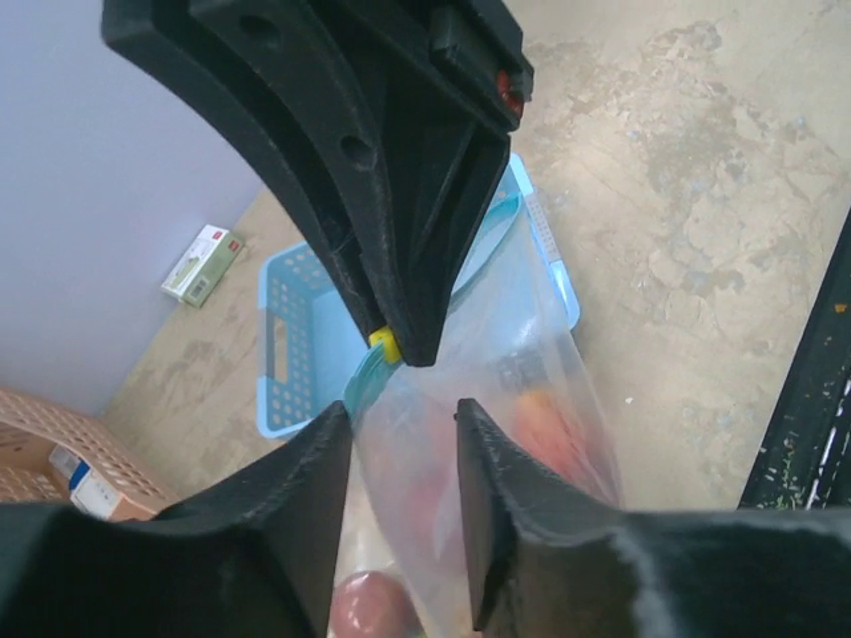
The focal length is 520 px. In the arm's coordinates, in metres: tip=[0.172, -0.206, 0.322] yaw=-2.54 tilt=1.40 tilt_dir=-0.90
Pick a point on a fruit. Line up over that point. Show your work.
Fruit: pixel (370, 604)
Going straight down, the gripper lands at: (580, 552)
Offset right in the image ≈ -0.150 m
Offset up in the image ≈ -0.033 m
Image right, in the arm's axes = (cos(yaw), sin(yaw)) = (cos(-2.54), sin(-2.54)) = (-0.824, -0.566)
Image up, in the arm's axes = (-sin(yaw), cos(yaw)) = (0.566, -0.824)
Move = offset right × image right + offset up × image up = -0.150 × (-0.824, -0.566) + (-0.033) × (0.566, -0.824) = (0.105, 0.112) m
Goal = tip + move = (0.172, -0.206) + (0.105, 0.112) = (0.277, -0.094) m
Length of the move = √(0.105² + 0.112²) = 0.154 m
Lined up already (within 0.02 m)? 0.154 ≥ 0.02, so no
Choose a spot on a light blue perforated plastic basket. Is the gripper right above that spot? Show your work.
Light blue perforated plastic basket: pixel (323, 348)
Going straight down, the gripper lands at: (580, 552)
Offset right in the image ≈ -0.247 m
Offset up in the image ≈ 0.225 m
Image right, in the arm's axes = (cos(yaw), sin(yaw)) = (cos(-2.54), sin(-2.54)) = (-0.824, -0.566)
Image up, in the arm's axes = (-sin(yaw), cos(yaw)) = (0.566, -0.824)
Move = offset right × image right + offset up × image up = -0.247 × (-0.824, -0.566) + 0.225 × (0.566, -0.824) = (0.331, -0.046) m
Goal = tip + move = (0.172, -0.206) + (0.331, -0.046) = (0.503, -0.252) m
Length of the move = √(0.331² + (-0.046)²) = 0.334 m
Lined up (within 0.02 m)? 0.334 ≥ 0.02, so no
